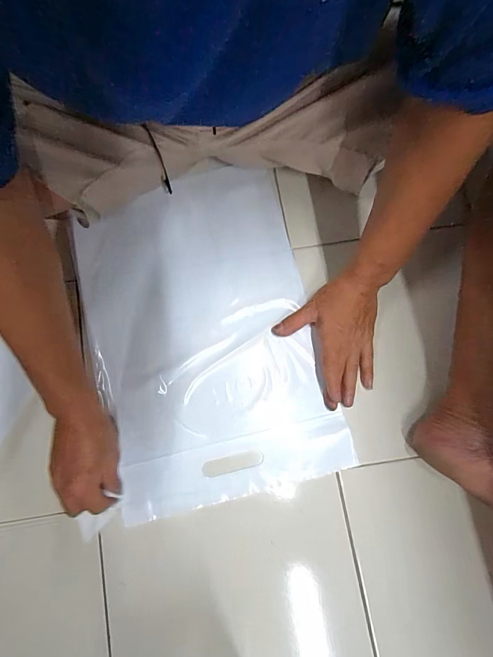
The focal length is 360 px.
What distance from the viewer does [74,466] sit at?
35.0 cm

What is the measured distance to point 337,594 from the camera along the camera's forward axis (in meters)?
0.42

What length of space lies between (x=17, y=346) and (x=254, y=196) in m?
0.37

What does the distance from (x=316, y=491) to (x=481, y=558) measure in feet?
0.66

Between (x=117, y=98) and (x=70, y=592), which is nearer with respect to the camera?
(x=117, y=98)

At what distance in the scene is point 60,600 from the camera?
1.255ft

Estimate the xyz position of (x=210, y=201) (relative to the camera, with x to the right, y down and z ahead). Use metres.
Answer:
(-0.054, -0.180, 0.533)

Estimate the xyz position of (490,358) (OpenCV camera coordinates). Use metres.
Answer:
(0.277, 0.038, 0.439)

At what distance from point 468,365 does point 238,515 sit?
328 mm

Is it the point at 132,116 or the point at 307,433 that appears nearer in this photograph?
the point at 132,116

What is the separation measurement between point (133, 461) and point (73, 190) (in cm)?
32.3

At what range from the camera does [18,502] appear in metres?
0.40

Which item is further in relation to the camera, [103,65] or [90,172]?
[90,172]

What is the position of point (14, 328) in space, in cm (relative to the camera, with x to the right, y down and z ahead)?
(-20.8, 0.1, 30.6)

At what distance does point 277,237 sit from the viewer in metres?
0.53

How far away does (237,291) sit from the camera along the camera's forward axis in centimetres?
50.3

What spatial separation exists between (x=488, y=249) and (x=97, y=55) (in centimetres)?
44.4

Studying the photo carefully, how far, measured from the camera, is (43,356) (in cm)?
32.5

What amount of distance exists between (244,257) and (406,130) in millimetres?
235

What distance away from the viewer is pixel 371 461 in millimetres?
455

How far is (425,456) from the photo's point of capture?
1.458 feet
